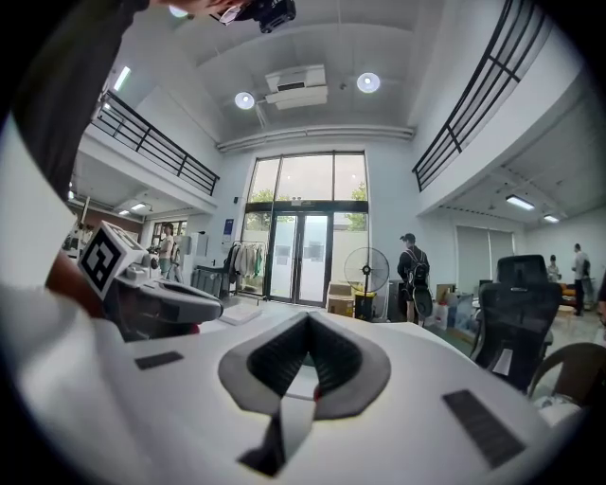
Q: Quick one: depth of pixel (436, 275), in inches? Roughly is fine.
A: about 110in
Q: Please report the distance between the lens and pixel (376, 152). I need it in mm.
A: about 3701mm
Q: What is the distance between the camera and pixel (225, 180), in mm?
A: about 4441mm
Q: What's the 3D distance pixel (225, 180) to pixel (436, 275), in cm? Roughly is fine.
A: about 700cm
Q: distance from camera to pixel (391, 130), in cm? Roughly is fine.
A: about 326cm
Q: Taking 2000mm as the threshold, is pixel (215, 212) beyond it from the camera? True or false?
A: true
